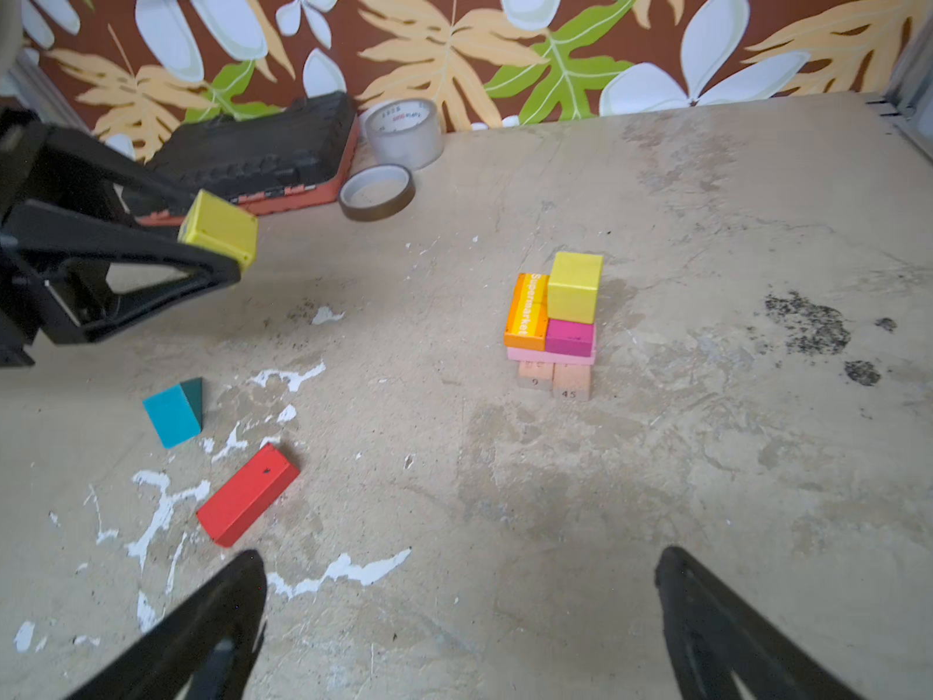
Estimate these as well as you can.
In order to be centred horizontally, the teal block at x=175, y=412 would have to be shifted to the right.
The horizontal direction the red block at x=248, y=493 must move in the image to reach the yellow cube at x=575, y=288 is right.
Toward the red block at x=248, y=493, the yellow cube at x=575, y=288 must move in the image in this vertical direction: down.
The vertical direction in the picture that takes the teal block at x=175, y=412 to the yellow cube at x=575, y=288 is up.
